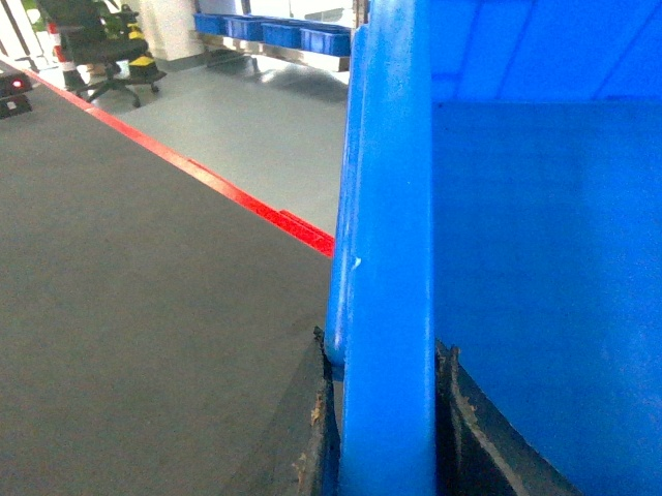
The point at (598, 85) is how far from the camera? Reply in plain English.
26.7 centimeters, roughly.
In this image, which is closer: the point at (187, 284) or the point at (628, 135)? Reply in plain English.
The point at (628, 135) is closer.
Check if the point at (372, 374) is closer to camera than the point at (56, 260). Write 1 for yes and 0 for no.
1
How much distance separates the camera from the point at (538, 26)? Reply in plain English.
Maybe 23.4 centimeters.
